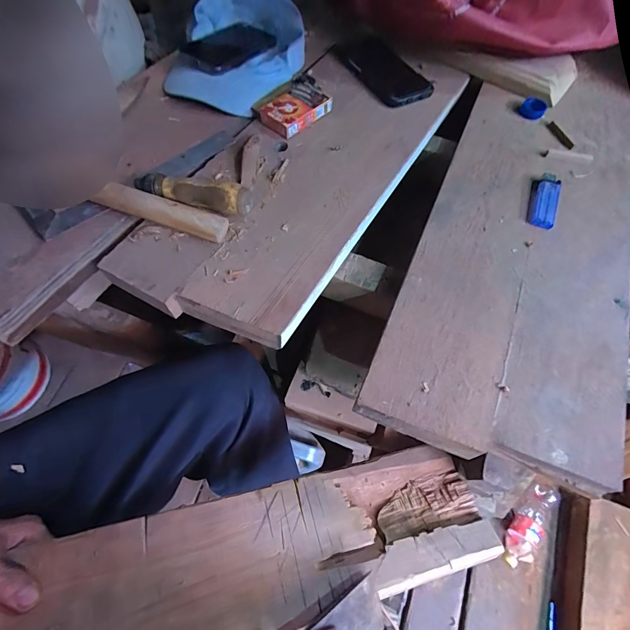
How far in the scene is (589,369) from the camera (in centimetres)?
32.9

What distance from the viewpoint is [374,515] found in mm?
365

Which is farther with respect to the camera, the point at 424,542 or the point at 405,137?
the point at 405,137

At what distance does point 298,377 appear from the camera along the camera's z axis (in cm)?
46.8

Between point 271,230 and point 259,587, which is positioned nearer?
point 259,587

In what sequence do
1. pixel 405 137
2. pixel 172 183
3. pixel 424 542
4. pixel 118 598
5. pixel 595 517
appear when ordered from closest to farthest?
pixel 118 598 → pixel 424 542 → pixel 172 183 → pixel 405 137 → pixel 595 517

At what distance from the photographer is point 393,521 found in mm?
359

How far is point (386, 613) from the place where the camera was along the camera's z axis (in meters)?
0.78

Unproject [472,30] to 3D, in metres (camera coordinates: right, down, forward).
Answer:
(0.200, -0.362, 0.448)

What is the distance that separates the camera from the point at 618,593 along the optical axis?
0.74 m

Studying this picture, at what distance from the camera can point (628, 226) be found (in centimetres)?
40.3

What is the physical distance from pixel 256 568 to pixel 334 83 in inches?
23.93

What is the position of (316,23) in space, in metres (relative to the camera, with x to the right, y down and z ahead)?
(0.003, -0.476, 0.574)

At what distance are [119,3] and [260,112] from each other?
218 mm

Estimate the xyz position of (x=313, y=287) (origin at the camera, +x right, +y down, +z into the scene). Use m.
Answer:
(-0.002, -0.028, 0.360)

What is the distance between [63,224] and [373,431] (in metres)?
0.43

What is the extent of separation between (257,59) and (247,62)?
0.03 meters

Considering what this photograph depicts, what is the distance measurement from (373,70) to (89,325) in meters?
0.59

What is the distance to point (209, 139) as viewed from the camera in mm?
459

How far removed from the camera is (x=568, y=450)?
0.29 meters

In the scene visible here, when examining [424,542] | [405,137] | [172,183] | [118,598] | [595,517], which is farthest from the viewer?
[595,517]

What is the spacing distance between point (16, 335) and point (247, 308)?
232 millimetres

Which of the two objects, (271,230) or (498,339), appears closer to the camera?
(498,339)
